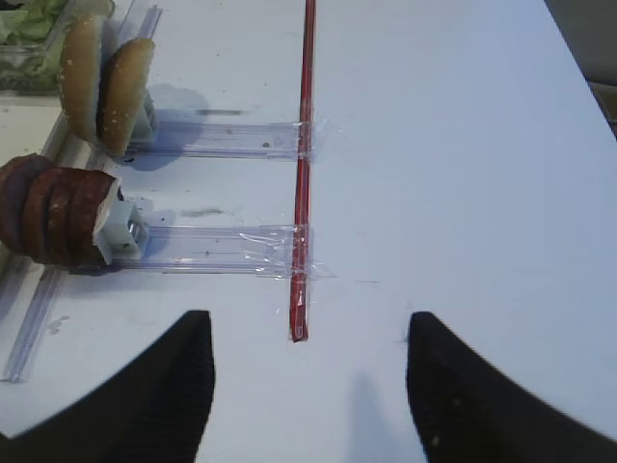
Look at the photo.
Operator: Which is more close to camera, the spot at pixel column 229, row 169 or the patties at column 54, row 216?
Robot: the patties at column 54, row 216
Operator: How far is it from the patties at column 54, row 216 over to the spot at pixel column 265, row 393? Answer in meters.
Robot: 0.152 meters
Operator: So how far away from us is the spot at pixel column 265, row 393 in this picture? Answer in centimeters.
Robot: 26.1 centimeters
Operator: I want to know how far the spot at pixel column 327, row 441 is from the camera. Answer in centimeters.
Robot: 24.7 centimeters
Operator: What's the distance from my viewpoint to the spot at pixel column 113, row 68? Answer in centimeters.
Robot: 31.2 centimeters
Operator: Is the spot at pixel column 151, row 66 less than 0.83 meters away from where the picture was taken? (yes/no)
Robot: yes
